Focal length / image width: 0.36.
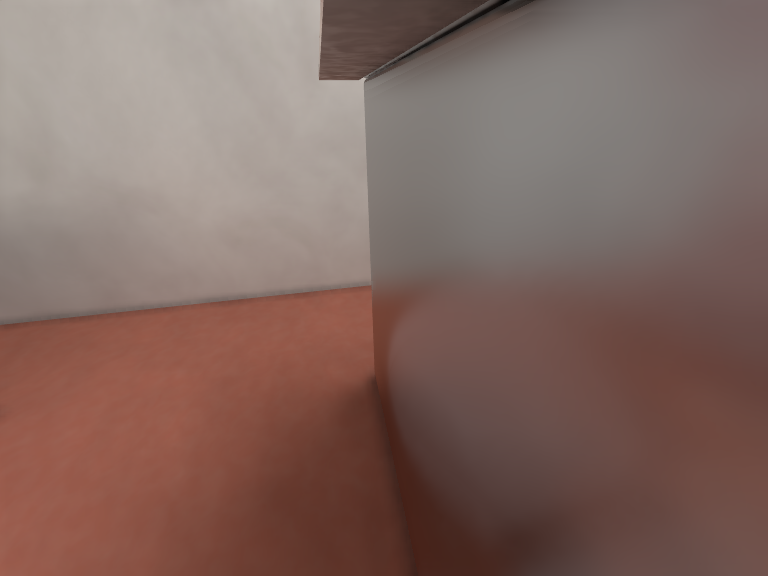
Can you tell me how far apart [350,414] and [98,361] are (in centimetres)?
90.9

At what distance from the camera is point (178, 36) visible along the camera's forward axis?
86.3 cm

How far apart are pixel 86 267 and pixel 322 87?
1121mm

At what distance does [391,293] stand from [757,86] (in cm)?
44.5

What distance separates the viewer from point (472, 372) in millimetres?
212

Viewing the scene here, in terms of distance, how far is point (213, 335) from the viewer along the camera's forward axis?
44.27 inches

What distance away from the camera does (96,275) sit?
1164 millimetres

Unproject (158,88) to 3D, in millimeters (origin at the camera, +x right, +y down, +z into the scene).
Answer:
(-695, -615, 914)

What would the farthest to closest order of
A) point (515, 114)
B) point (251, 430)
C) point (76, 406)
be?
point (76, 406), point (251, 430), point (515, 114)

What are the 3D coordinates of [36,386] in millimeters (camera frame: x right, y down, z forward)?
(-1086, 308, 926)

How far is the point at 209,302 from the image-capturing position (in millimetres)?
1314

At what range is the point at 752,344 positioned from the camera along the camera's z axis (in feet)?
0.21

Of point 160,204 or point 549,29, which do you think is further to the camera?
point 160,204

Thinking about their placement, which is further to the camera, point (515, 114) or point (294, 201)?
point (294, 201)

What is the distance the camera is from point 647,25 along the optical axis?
0.258 ft

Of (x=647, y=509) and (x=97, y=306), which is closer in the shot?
(x=647, y=509)

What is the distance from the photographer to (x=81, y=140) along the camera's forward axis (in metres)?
0.94

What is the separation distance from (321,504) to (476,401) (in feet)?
2.03

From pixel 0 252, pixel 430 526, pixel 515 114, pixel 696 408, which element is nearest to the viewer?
pixel 696 408

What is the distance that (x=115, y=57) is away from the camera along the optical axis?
86.1 cm

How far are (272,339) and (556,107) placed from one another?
113.0 cm

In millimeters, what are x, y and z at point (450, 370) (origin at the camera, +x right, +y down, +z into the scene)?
(57, 71, 256)

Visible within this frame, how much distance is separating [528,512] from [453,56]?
27.2 centimetres
